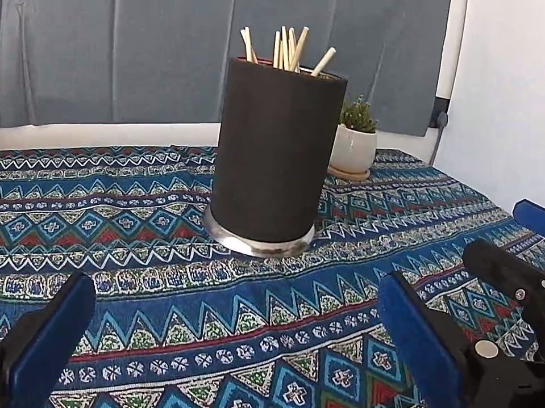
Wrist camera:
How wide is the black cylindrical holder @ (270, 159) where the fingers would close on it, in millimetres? The black cylindrical holder @ (270, 159): about 100 mm.
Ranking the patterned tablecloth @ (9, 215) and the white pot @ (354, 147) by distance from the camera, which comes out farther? I'd go with the white pot.
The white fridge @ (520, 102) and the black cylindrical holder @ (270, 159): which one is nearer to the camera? Looks like the black cylindrical holder.
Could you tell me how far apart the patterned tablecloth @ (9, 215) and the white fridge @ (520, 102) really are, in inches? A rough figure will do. The distance is about 39 in.
